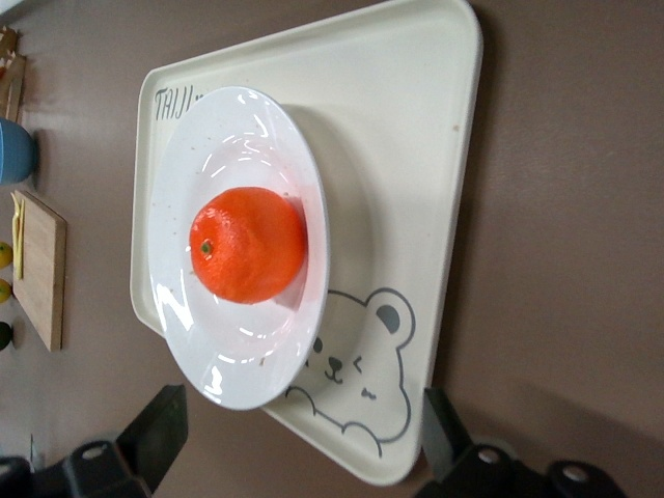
> Can you tell me which is farther away, the tray near (415, 156) or the plate near (233, 363)?
the plate
> the camera and the orange near (250, 244) more than 0.09 m apart? Return a boolean.
true
> Estimate, in the real 3D scene, the distance from the orange near (250, 244) to the tray near (415, 156).
0.10 m
> I'd like the distance from the camera to pixel (246, 389).
0.27 m
> Distance to pixel (217, 472) exceeds distance to pixel (627, 254) by how much?
0.21 m
> Depth estimate for pixel (545, 136), please.
0.17 m
> Judging by depth only, is pixel (242, 144) nearer to the viewer than pixel (416, 413)? Return a boolean.
false
